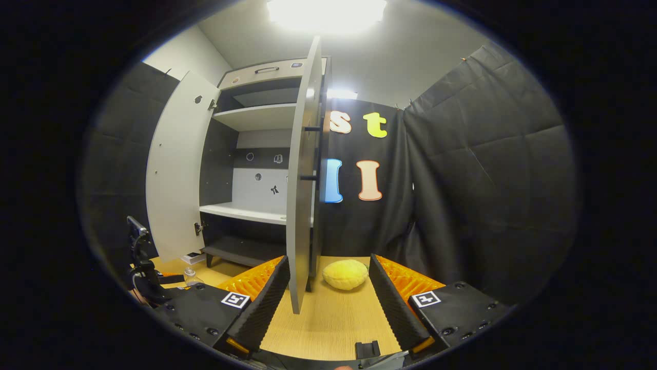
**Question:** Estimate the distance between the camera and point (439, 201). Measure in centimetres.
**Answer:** Around 73.7 cm.

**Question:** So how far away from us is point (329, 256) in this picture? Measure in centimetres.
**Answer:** That's 95.2 cm.

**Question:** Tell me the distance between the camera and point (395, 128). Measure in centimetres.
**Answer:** Close to 108.9 cm.

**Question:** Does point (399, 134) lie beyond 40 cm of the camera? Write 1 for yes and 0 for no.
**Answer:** 1

